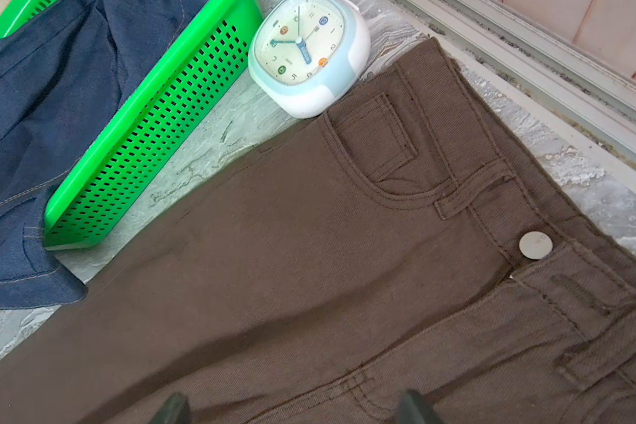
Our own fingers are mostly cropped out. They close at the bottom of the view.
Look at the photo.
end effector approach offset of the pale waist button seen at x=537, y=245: 12 cm.
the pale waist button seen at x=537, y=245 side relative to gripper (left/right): Right.
